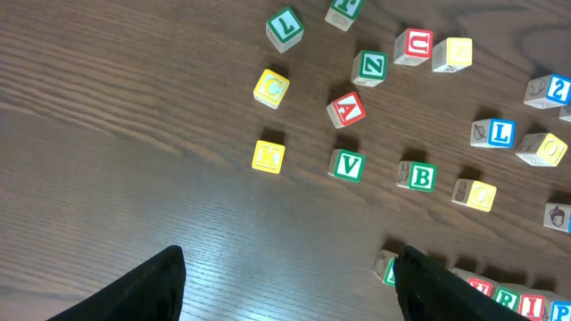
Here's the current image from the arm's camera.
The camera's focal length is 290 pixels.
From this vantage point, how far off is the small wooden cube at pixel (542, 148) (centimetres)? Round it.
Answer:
approximately 33 centimetres
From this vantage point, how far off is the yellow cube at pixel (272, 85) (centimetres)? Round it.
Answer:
approximately 30 centimetres
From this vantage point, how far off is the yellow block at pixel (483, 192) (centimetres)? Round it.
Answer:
approximately 32 centimetres
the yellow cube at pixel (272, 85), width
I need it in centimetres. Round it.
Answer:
approximately 3 centimetres
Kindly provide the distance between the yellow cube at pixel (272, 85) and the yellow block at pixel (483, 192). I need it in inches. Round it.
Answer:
approximately 10 inches
